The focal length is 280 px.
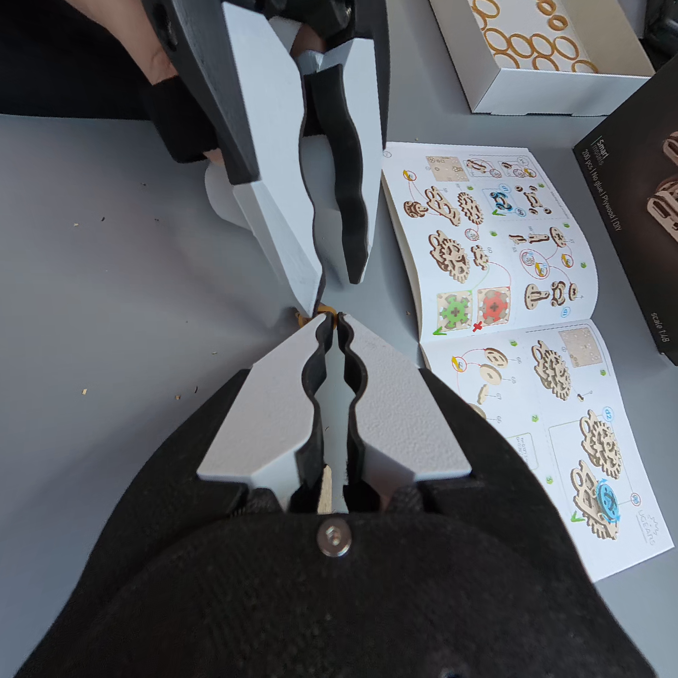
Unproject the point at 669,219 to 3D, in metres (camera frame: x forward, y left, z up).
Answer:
(0.200, -0.233, 0.084)

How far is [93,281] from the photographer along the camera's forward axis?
0.149 m

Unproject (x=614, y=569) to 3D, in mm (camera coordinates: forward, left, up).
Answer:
(170, -165, -138)

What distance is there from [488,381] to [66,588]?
23.0cm

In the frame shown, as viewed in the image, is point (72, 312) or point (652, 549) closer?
point (72, 312)

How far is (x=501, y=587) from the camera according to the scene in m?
0.044

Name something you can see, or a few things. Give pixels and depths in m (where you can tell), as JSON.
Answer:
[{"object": "dark box", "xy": [631, 238], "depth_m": 0.223}, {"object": "band", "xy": [325, 309]}]

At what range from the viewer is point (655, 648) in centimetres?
16.5

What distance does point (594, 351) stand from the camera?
0.662 feet

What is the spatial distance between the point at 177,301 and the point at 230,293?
2.8 cm

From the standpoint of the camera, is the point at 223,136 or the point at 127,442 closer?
the point at 223,136

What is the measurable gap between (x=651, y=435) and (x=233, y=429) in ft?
0.916

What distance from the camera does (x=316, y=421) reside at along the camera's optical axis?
0.077 metres

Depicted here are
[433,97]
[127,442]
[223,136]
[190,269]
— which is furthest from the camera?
[433,97]

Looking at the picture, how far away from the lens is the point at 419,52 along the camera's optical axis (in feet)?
0.790

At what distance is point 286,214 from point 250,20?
1.98 inches

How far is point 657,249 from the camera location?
0.685 ft

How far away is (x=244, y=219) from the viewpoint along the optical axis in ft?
0.416
